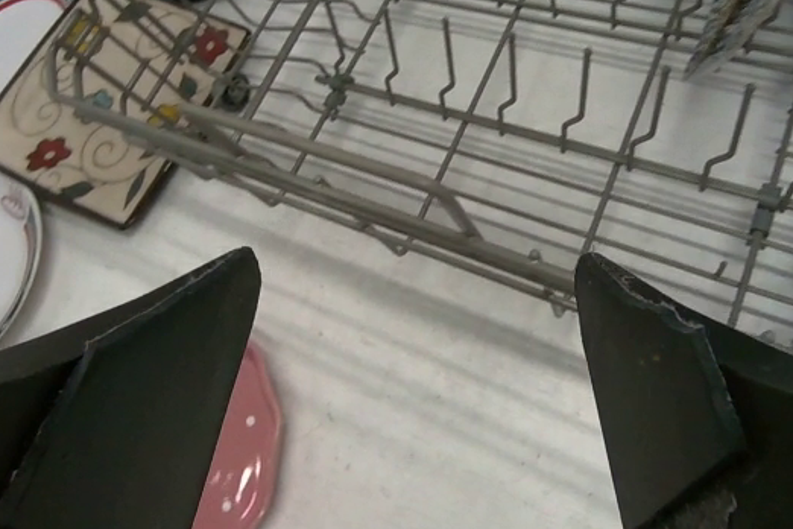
If the gripper's fingertips can travel only 40 cm, is the pink dotted plate @ (239,485) out of reach? (Y/N)
N.
On which side of the dish rack @ (456,84) do the gripper's jaws appear in the photo, left or right?
Left.
Vertical direction only, in the image: which way is the pink dotted plate @ (239,485) from the dish rack @ (456,84), up or down?
Down.
Determine whether a 50 cm forward translation of the gripper leaves the fingertips short of the point level with the dish rack @ (456,84). (Y/N)
N.
